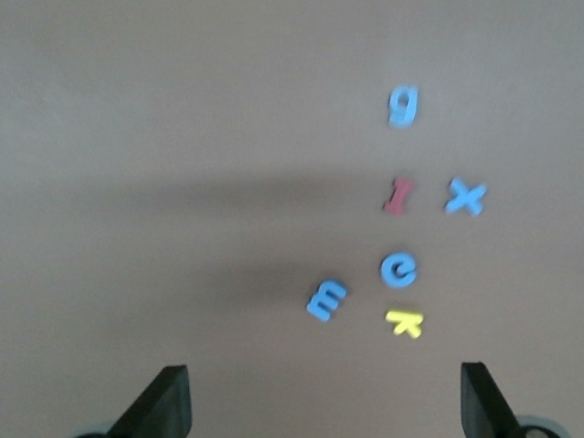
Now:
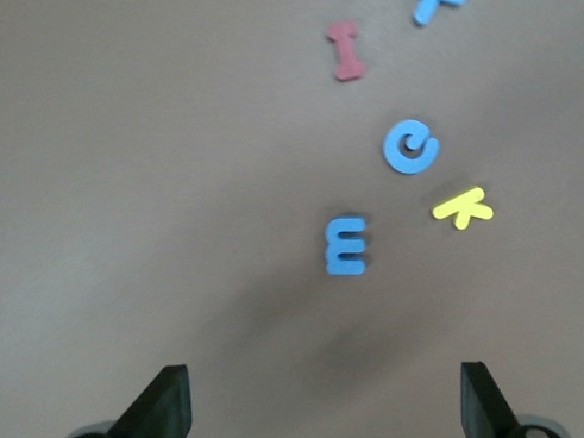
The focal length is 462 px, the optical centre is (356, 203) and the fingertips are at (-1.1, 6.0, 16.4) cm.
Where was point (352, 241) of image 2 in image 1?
[331, 299]
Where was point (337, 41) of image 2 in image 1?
[397, 188]
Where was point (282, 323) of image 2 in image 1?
[260, 320]
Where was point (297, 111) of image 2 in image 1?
[350, 211]
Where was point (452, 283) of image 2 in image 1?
[371, 359]
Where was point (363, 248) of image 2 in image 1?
[335, 307]
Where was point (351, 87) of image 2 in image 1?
[387, 217]
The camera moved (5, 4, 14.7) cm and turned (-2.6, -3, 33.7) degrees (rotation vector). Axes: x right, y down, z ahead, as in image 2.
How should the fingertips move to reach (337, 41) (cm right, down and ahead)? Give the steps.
Match in image 1: (397, 188)
Lens distortion: small
With the camera's turn undone = (397, 188) rotated by (2.6, 3, -33.7) degrees = (399, 141)
Parallax in y = 141 - 41 = 100 px
Pixels from centre = 141 - 203 = -62 px
Depth = (focal length × move down - pixels from centre × move ahead) / parallax = (462 × 4 - (-62) × 14.7) / 100 = (1848 - (-911.4)) / 100 = 2759.4 / 100 = 27.6 cm
Right of the camera = (x - centre x) × depth / focal length = (337 - 356) × 27.6 / 462 = -1.1 cm
Down from the camera = (y - centre y) × depth / focal length = (41 - 203) × 27.6 / 462 = -9.7 cm
Offset = (right, down, depth) - fingertips = (-1.1, -9.7, 27.6) - (-1.1, 6.0, 16.4) = (0.0, -15.7, 11.2) cm
Between the fingers? no
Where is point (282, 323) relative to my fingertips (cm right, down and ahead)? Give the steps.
Match in image 1: (260, 320)
Lens distortion: small
With the camera's turn undone = (260, 320) rotated by (2.6, 3, -33.7) degrees = (358, 325)
Parallax in x = 358 - 282 = 76 px
Pixels from centre = 358 - 356 = 2 px
Depth = (focal length × move right - pixels from centre × move ahead) / parallax = (462 × 5 - 2 × 14.7) / 76 = (2310 - 29.4) / 76 = 2280.6 / 76 = 30.0 cm
Right of the camera = (x - centre x) × depth / focal length = (282 - 356) × 30.0 / 462 = -4.8 cm
Down from the camera = (y - centre y) × depth / focal length = (323 - 203) × 30.0 / 462 = 7.8 cm
Offset = (right, down, depth) - fingertips = (-4.8, 7.8, 30.0) - (-1.1, 6.0, 16.4) = (-3.7, 1.8, 13.6) cm
Between the fingers? no
